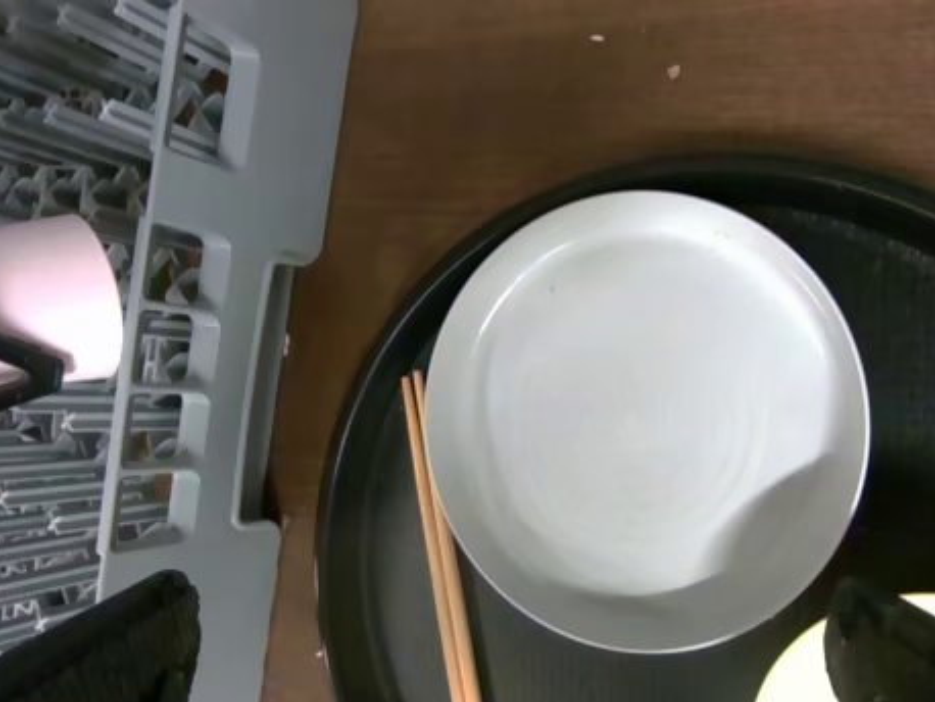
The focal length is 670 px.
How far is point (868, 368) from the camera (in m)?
0.25
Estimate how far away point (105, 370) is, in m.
0.31
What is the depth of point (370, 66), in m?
0.38
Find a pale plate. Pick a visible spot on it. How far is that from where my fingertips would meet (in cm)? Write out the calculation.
Where the fingertips would meet: pixel (507, 609), depth ≈ 9.5 cm
Pale plate: pixel (648, 398), depth ≈ 28.3 cm
Forward = object depth - fingertip depth = 28.3 - 9.5 = 18.8 cm
Right of the fingertips ≈ 6.0 cm
Down from the fingertips ≈ -2.1 cm
Total distance = √(forward² + right² + down²) = √(18.8² + 6.0² + (-2.1)²) = 19.8 cm
